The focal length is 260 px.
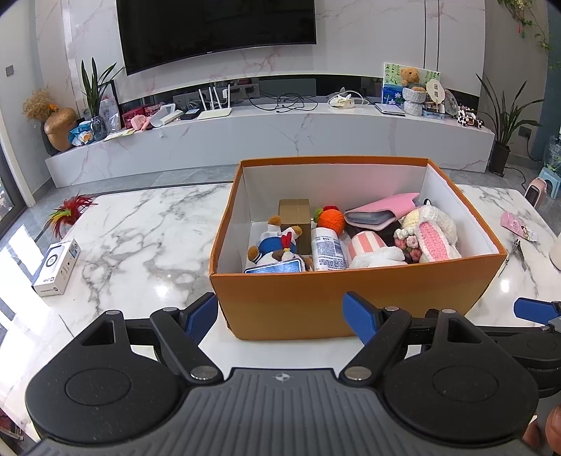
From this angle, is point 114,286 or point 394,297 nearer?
point 394,297

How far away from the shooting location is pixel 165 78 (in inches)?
54.20

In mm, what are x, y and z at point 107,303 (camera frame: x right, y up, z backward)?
(-259, -99, -316)

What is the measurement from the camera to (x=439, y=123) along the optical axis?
121.5 cm

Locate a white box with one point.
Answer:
[56,266]

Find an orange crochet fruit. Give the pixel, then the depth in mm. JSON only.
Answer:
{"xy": [329, 217], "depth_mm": 347}

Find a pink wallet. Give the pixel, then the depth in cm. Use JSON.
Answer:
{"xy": [382, 210], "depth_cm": 30.2}

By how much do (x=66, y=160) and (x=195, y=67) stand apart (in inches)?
50.09

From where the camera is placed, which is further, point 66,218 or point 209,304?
point 66,218

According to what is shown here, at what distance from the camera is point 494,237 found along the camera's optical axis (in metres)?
0.197

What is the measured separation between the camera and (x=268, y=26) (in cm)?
108.1

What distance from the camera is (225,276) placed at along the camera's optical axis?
0.192 m

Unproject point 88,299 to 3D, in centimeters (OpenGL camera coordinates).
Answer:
(-30.4, -9.9, -32.0)

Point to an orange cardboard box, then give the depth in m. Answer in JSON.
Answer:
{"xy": [292, 307], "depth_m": 0.217}

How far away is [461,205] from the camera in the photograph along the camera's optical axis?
256 mm

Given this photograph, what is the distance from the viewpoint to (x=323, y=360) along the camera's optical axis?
250mm

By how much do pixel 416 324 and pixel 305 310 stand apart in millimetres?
140

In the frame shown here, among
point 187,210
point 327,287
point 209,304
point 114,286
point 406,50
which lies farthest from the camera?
point 406,50

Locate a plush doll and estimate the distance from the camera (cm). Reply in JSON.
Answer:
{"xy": [277, 246], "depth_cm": 26.9}

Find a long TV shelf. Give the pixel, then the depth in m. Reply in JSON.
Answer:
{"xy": [266, 129], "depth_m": 1.366}

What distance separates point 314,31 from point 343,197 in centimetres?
126.7

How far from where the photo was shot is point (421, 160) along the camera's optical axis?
333 mm

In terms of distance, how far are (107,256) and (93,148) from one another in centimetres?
162.3
